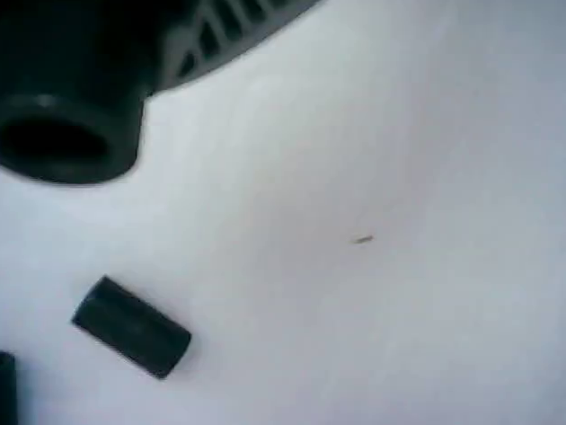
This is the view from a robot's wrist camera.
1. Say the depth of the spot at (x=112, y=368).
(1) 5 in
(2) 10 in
(2)
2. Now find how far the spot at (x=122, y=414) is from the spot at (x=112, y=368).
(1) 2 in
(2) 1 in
(2)
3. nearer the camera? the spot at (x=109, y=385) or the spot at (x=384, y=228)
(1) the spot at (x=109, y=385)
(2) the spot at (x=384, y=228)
(1)
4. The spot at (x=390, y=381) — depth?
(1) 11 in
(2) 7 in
(1)
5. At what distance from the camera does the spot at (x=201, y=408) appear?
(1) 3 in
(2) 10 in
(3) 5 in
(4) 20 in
(2)
